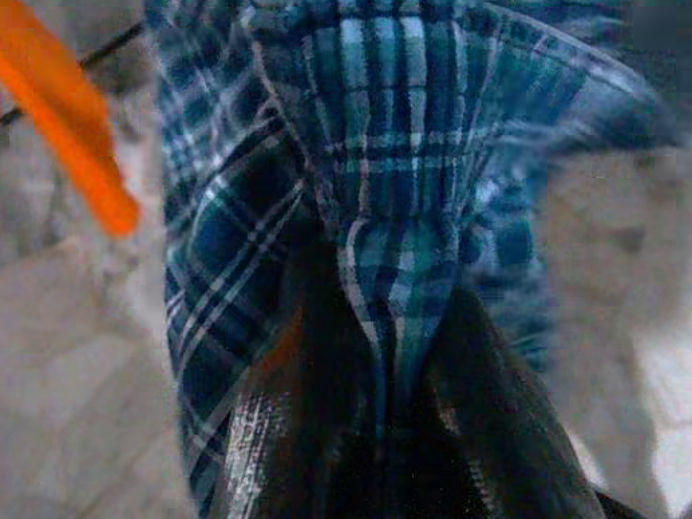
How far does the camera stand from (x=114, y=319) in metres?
0.836

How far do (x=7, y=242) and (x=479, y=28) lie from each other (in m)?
1.044

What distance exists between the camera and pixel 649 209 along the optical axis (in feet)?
2.759

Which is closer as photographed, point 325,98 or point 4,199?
point 325,98

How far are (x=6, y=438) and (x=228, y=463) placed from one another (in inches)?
35.70

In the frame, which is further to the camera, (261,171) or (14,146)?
(14,146)

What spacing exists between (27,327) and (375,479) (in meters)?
0.939

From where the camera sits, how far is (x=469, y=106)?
0.067 meters

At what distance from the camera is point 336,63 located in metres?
0.063

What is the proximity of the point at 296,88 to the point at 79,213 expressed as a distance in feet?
3.205

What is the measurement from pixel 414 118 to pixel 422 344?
2.7 centimetres

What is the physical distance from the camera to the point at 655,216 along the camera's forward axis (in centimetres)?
83.5

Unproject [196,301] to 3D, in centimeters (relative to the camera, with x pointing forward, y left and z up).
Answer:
(10.6, 2.9, -0.8)

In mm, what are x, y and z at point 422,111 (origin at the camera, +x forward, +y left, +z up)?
(63, -9, 17)

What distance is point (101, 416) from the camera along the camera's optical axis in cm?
77.7

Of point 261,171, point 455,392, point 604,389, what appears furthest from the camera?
point 604,389

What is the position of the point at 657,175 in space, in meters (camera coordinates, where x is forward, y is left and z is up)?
(0.867, -0.500, 0.135)

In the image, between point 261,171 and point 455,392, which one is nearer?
point 455,392

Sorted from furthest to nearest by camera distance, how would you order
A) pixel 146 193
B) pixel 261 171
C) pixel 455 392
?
pixel 146 193 > pixel 261 171 > pixel 455 392

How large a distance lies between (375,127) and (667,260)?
87.1cm

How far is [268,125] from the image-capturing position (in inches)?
4.06

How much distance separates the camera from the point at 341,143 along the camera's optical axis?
0.065 meters

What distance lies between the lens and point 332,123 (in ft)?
0.214
